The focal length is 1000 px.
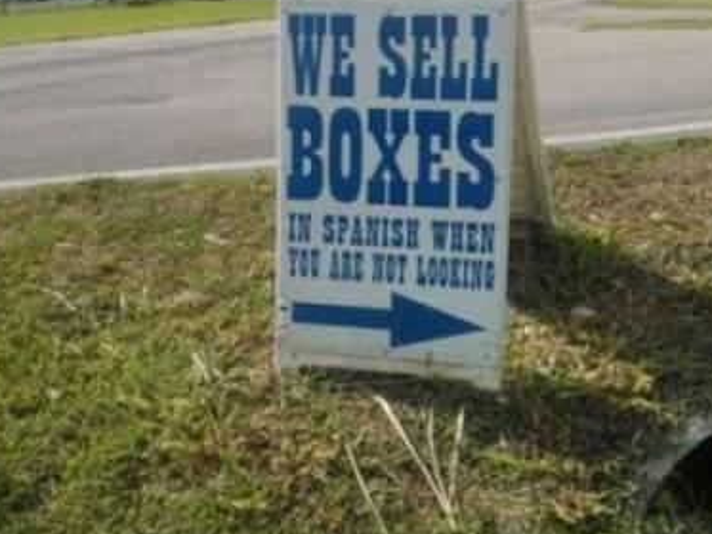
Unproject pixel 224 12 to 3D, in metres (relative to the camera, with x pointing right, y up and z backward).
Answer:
(-4.38, 8.49, -33.47)

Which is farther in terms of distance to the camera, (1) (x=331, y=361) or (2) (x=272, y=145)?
(2) (x=272, y=145)

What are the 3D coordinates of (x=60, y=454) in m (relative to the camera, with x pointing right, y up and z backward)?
(-0.83, -0.53, -2.93)

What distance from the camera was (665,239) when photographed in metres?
3.69

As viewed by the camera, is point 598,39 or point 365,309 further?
point 598,39

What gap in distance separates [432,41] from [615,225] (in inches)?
55.5

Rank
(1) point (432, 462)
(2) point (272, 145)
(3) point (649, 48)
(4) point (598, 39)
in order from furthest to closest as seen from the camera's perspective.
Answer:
(4) point (598, 39) > (3) point (649, 48) > (2) point (272, 145) > (1) point (432, 462)

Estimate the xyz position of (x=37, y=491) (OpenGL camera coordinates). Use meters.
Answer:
(-0.86, -0.60, -2.82)

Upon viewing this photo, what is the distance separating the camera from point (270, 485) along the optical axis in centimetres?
271

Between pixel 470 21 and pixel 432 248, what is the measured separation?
0.66m

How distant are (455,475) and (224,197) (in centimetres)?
246

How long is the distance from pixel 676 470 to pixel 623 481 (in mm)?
302

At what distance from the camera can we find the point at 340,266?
3049 mm

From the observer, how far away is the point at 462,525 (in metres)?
2.52

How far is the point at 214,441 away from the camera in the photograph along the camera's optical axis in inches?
113

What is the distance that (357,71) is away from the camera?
115 inches

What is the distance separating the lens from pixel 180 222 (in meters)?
4.49

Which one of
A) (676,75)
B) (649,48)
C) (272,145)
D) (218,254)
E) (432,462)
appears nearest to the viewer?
(432,462)

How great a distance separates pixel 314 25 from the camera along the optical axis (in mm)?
2945

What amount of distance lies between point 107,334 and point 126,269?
54 cm

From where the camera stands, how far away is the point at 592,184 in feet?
14.5

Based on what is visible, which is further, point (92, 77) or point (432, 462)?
point (92, 77)

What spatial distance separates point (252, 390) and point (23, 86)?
33.6 feet
